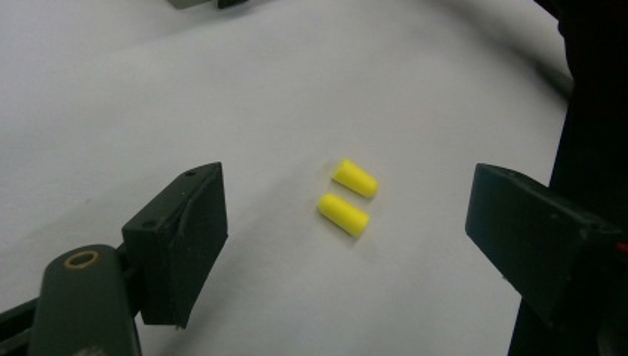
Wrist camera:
### Let me know the depth of point (55,20). Tell me briefly.
I'd estimate 15.8cm.

### Estimate the real-world distance between point (55,20) and point (368,337). Tell me briefly.
It's about 21.2cm.

### What distance is point (134,157) from the camera at? Tell me briefly.
I'd estimate 13.9cm.

### What is the distance between the camera and point (305,307)? Tell me briefly.
About 13.6cm.

### What's the depth to point (178,143)? Tell me briefly.
Looks like 15.1cm.

### closer one? point (92,64) / point (6,140)
Tell me briefly.
Point (6,140) is nearer the lens.

### Please tell me the depth of point (368,337) as seen from the camera. Tell me briefly.
Estimated at 14.0cm.

